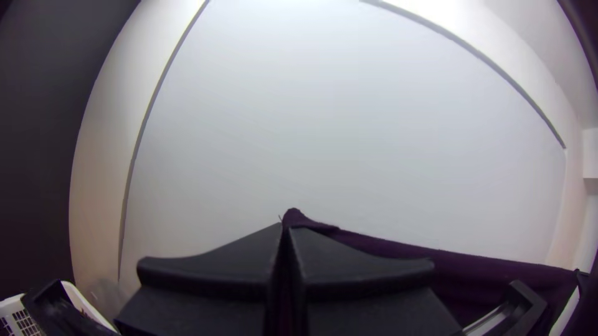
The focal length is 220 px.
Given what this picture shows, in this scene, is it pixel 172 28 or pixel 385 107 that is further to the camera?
pixel 172 28

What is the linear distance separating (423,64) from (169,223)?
90.3cm

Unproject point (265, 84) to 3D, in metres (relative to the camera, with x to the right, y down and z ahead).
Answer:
(-0.051, -0.238, 0.547)

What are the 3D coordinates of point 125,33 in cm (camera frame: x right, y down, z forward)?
(-81.6, -71.6, 69.9)

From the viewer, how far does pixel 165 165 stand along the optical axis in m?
0.60

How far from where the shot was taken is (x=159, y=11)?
653 millimetres

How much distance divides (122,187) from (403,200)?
0.93 m

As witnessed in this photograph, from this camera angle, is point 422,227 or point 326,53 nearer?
point 422,227

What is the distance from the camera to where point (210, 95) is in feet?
1.90

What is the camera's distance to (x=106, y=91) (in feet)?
2.28

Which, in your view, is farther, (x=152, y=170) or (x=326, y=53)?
(x=152, y=170)

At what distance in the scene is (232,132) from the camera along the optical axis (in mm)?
561

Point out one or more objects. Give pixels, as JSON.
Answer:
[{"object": "shirt", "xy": [399, 249]}]

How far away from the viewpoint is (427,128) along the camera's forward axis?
0.46 m

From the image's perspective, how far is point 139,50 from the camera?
2.156 feet

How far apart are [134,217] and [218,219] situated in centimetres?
37.7

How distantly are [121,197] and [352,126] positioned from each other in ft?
2.74

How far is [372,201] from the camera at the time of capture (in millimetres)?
489
